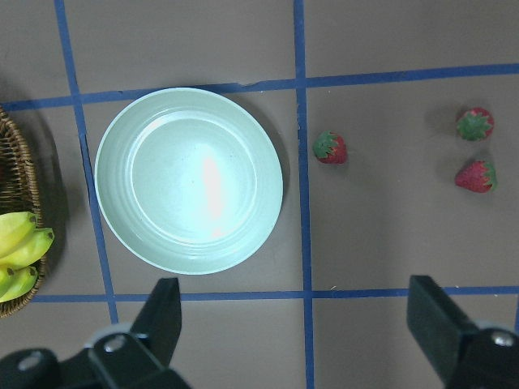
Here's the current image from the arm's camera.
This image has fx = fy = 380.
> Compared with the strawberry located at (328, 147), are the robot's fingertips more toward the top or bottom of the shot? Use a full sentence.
The robot's fingertips are closer to the bottom edge than the strawberry located at (328, 147).
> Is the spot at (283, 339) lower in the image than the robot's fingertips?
Yes.
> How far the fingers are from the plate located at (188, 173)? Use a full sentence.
The plate located at (188, 173) lies roughly 0.273 m from the fingertips.
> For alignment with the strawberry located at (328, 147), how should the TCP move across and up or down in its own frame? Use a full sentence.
In the wrist camera view, aligning the jaws with the strawberry located at (328, 147) takes a move of 0.044 m right and 0.039 m up.
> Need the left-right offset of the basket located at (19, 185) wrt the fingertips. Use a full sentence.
The TCP must translate sideways to align with the basket located at (19, 185), by 0.293 m left.
